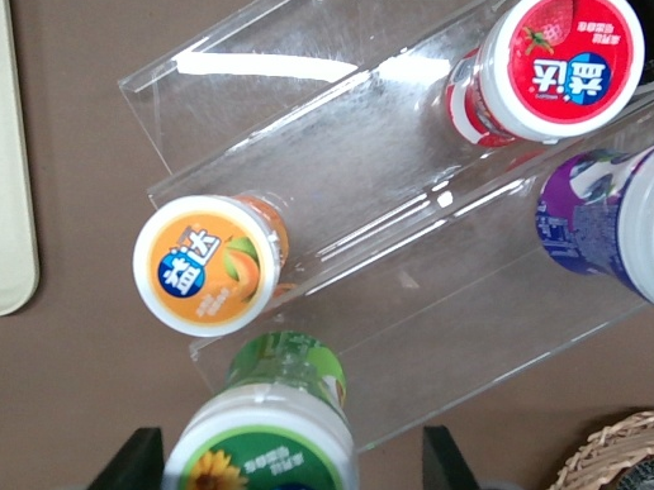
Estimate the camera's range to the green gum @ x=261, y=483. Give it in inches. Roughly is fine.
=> 5
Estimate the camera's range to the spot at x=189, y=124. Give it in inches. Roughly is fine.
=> 14
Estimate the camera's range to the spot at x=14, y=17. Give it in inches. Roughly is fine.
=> 13
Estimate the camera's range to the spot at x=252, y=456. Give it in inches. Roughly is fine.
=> 5
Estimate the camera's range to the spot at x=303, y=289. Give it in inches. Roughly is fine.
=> 10
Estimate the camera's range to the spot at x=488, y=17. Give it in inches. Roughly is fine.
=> 13
